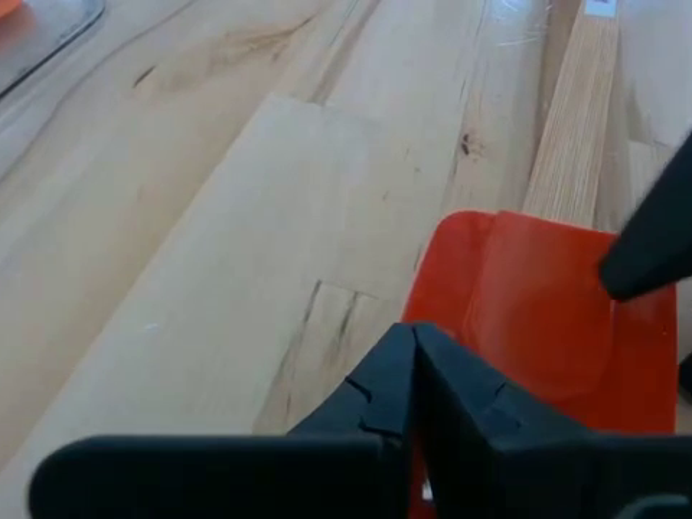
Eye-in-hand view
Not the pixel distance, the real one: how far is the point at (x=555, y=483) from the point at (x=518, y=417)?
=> 21 mm
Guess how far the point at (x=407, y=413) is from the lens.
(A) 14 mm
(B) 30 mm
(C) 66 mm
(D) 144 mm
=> C
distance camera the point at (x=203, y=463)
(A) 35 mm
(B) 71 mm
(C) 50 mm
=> A
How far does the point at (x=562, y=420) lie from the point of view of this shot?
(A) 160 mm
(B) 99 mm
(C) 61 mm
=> C
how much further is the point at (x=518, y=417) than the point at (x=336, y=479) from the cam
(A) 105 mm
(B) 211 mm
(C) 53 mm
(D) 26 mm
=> D
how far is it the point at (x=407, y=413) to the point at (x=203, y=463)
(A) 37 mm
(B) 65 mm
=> A
